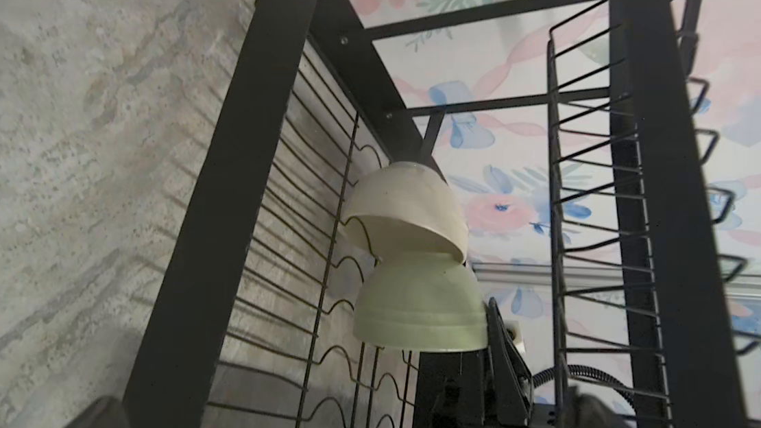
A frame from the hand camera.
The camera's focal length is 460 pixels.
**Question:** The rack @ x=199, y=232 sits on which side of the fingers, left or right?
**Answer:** Hmm, left.

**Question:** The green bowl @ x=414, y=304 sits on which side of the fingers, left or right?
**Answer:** Hmm, right.

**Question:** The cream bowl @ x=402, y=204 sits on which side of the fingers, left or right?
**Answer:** Hmm, right.

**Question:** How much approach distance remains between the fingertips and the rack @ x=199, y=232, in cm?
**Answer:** Estimated 12.8 centimetres.

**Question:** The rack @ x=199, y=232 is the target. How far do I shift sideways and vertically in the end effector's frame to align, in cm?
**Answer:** It's 7.5 centimetres left and 5.0 centimetres down in the gripper's frame.

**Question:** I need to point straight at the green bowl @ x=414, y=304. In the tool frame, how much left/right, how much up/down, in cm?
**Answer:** Move 4.7 centimetres right and 15.7 centimetres down.

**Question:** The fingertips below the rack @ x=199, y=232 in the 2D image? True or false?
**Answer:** True.

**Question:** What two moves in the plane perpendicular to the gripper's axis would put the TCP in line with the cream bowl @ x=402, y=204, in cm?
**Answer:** Shift 4.1 centimetres right and 10.8 centimetres down.

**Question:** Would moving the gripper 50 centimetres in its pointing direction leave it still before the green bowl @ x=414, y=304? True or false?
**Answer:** false

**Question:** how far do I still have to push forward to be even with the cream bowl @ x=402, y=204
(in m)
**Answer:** Around 0.242 metres forward.

